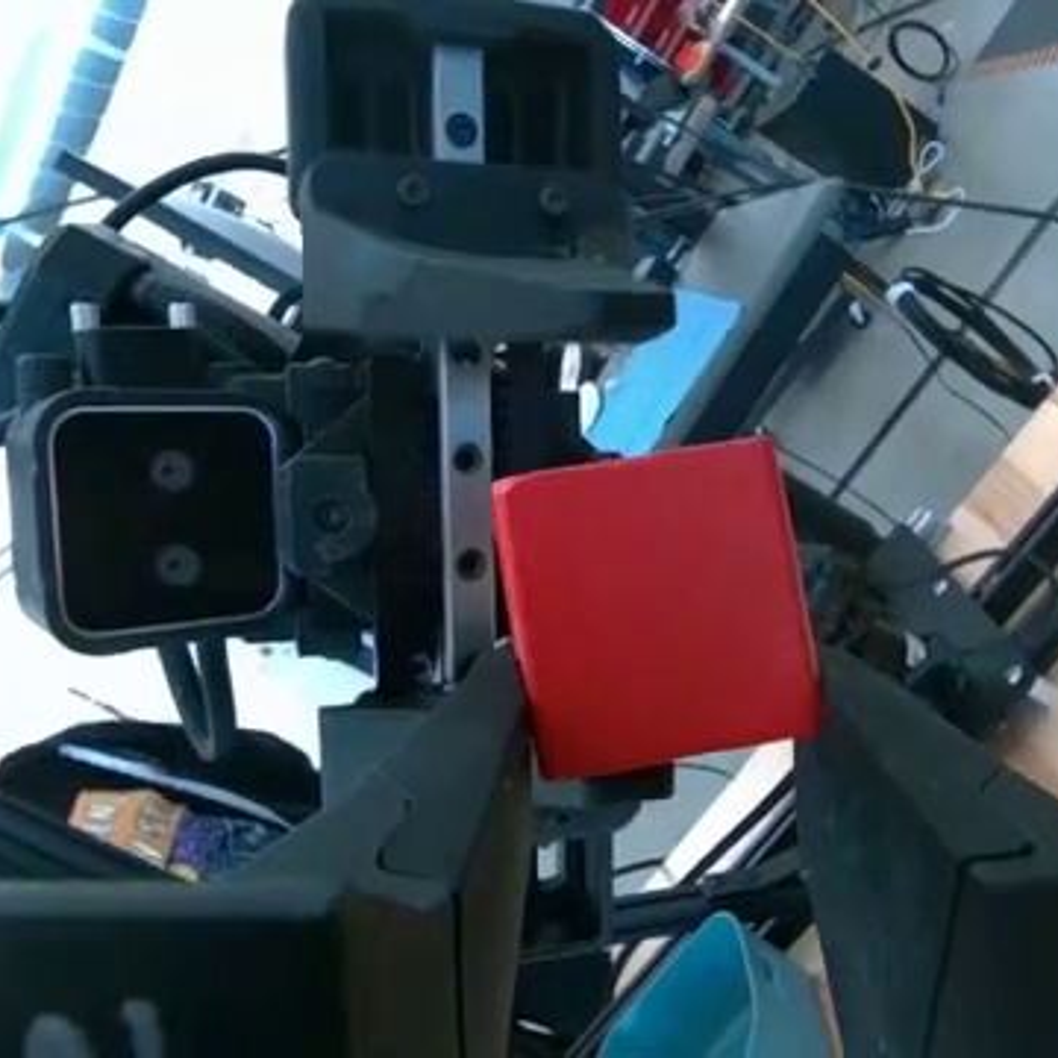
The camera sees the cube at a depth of 10 cm.
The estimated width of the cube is 3 cm.
